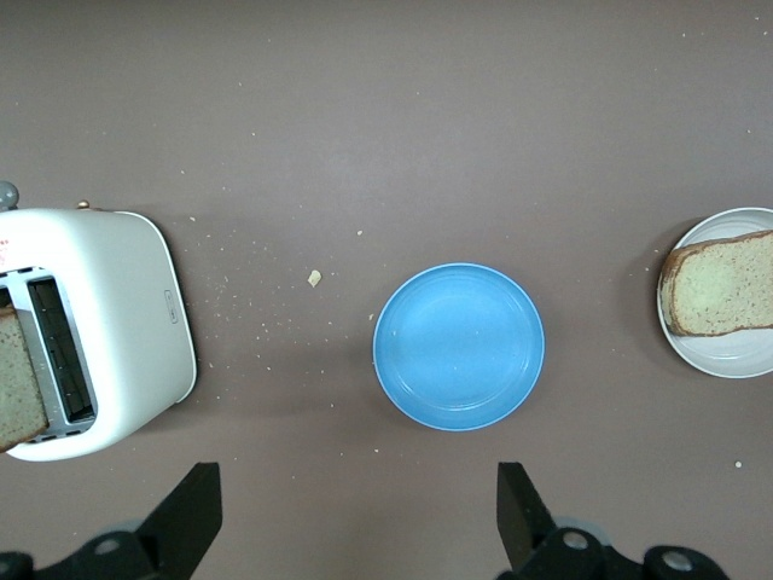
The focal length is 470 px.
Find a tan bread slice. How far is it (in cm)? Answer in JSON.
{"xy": [718, 280], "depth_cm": 52.3}
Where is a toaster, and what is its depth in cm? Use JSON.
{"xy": [87, 274], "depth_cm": 39.6}
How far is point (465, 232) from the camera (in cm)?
54.9
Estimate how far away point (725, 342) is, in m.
0.56
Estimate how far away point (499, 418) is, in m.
0.55
